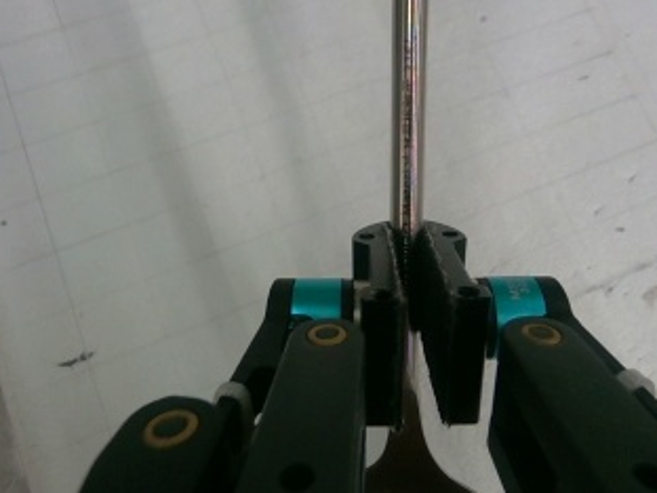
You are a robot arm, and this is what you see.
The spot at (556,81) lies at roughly 167 mm from the camera.
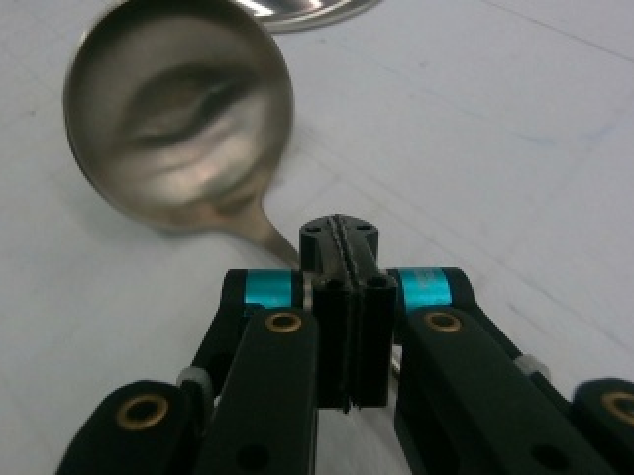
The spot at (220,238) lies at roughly 139 mm from the camera.
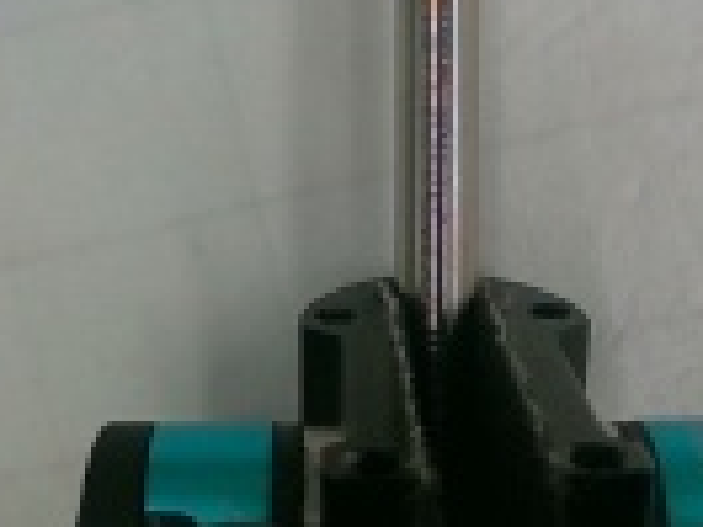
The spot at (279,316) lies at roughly 108 mm from the camera.
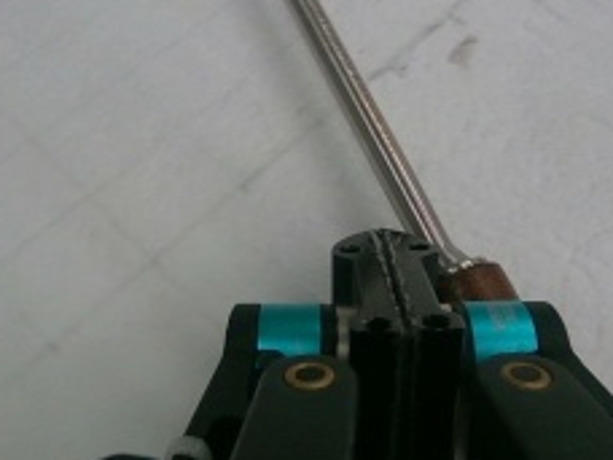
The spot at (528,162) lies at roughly 128 mm from the camera.
